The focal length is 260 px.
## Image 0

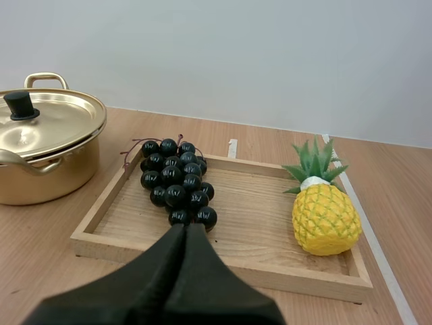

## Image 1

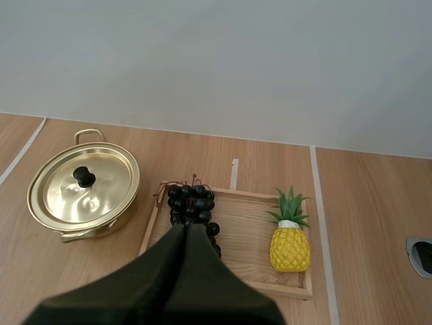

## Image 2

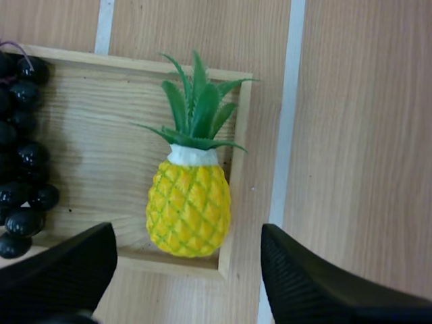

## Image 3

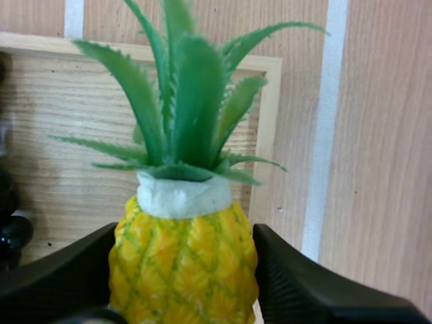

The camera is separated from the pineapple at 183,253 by 3.3 in.
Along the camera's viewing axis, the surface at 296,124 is 6.4 in out.
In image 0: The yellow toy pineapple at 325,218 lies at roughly 8.7 in from the camera.
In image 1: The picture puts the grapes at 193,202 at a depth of 17.1 in.
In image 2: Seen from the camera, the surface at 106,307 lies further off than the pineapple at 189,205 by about 2.6 in.
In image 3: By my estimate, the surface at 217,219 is 3.6 in from the camera.
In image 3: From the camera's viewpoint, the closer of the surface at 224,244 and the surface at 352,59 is the surface at 224,244.
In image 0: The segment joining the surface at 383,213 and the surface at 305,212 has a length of 6.0 in.
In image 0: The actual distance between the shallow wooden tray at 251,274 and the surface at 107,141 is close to 11.6 in.
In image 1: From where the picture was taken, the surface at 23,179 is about 19.8 in away.
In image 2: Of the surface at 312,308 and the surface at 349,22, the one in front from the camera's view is the surface at 312,308.
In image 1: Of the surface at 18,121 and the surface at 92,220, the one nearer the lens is the surface at 92,220.
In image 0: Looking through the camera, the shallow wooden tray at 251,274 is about 8.7 in away.
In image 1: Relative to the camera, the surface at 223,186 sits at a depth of 19.8 in.
